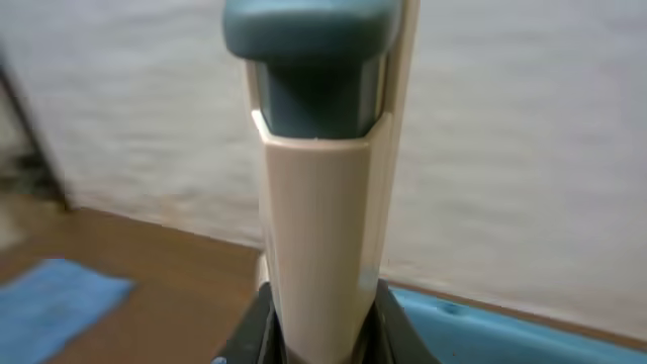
### distance from camera to the pipette at pixel (x=318, y=203), in inches?
2.2 inches

### distance from camera to the point at (x=588, y=245), in inches?
17.1 inches

### distance from camera to the point at (x=592, y=57), in inches?
13.9 inches

### distance from camera to the point at (x=276, y=308), in inches?
3.0 inches

### distance from camera to the point at (x=358, y=275), in inches?
2.6 inches

### distance from camera to the point at (x=449, y=66), in inches?
16.3 inches

### Check whether the point at (x=222, y=226) lies at a greater depth than the point at (x=480, y=275). (Y/N)
Y

